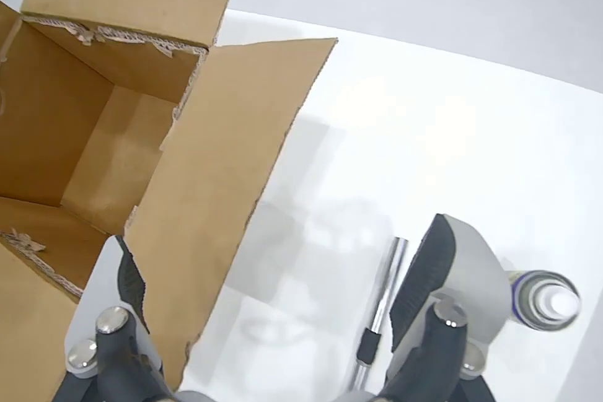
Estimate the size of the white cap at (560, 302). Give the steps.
True size ≈ 2.7 cm
Endpoints: (535, 302), (580, 302)
Apparent size = 580 - 535 = 45 px
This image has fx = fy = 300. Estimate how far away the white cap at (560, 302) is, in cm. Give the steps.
Depth = focal length * true size / apparent size = 300 * 2.7 / 45 = 18.0 cm
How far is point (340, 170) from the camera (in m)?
0.362
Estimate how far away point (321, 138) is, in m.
0.376
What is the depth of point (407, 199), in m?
0.336
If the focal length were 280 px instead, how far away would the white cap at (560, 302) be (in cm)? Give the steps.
Depth = focal length * true size / apparent size = 280 * 2.7 / 45 = 16.8 cm
